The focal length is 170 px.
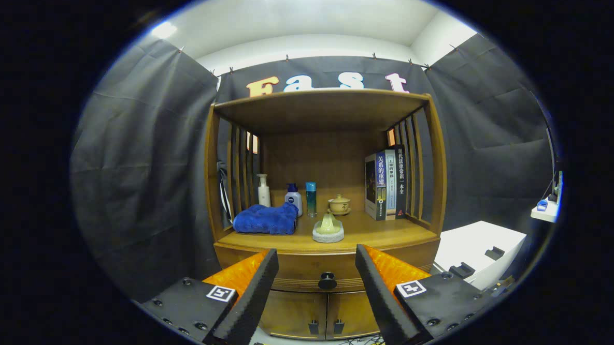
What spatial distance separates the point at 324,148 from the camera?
0.716 metres

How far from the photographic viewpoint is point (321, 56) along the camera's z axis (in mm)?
1159

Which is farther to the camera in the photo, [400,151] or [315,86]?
[315,86]

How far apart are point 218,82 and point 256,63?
17.32 inches

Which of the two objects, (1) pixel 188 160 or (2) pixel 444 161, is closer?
(2) pixel 444 161

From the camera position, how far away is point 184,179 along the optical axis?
0.866 meters

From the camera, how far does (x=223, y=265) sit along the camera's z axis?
334mm

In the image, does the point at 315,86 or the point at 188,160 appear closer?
the point at 188,160

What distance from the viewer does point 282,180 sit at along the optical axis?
734 mm

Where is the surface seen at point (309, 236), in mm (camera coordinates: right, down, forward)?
(5, 194, 415)

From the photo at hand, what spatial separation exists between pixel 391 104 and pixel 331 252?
479 mm

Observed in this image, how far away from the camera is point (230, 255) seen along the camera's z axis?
33.4 cm

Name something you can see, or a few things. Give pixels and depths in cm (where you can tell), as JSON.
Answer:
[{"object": "wooden cabinet", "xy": [320, 319]}, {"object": "countertop", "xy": [383, 232], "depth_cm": 38.9}, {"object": "lidded cup", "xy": [339, 205], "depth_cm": 60.2}, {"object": "blue towel", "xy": [266, 219], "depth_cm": 42.7}]

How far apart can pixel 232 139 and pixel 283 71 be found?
112.6 cm

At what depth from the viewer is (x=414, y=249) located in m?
0.282

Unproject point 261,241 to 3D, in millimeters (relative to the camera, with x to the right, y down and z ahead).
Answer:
(-115, 198, 374)

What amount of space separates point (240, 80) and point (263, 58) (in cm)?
42.6

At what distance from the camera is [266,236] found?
41.0 cm
